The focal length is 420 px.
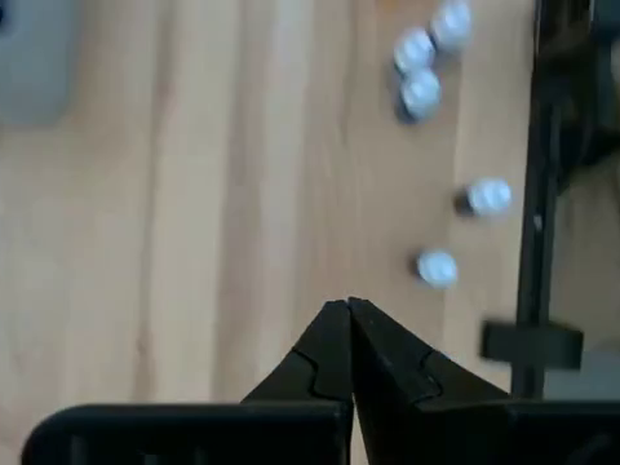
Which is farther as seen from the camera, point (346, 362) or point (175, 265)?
point (175, 265)

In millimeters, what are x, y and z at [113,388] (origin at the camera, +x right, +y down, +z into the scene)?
(-122, 97, 255)

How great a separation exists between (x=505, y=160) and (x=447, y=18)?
0.09 meters

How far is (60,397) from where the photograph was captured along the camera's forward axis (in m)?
0.26

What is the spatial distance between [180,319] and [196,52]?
0.537 feet

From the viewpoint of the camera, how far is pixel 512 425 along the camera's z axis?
36 millimetres

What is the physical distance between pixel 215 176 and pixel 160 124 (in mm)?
46

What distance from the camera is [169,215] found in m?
0.26

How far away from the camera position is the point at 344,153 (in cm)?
25.6

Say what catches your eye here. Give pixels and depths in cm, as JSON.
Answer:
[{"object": "black frame rail", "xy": [534, 194], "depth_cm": 26.0}]

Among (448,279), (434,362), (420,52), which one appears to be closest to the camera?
(434,362)

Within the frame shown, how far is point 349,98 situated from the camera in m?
0.26

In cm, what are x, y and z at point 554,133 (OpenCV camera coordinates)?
(15.0, -6.0, 25.8)

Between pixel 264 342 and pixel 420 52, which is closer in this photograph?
pixel 420 52

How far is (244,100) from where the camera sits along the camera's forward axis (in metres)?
0.26

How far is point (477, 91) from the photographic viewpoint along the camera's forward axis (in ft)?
0.84

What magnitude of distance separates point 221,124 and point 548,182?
0.669 feet

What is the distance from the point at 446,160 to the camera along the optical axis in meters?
0.26
